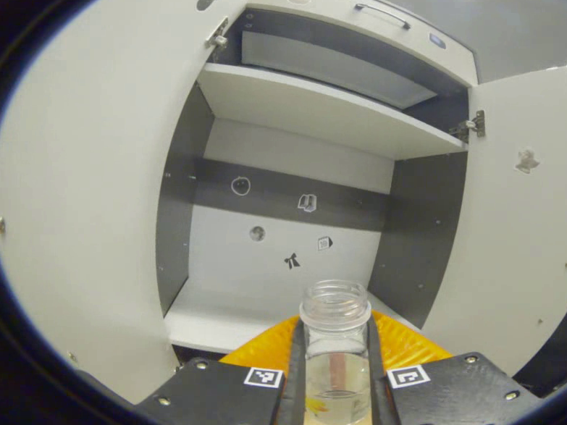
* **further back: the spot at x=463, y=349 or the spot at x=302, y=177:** the spot at x=302, y=177
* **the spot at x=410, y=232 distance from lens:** 493 mm
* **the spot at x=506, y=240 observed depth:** 229 mm
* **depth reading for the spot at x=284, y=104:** 362 mm
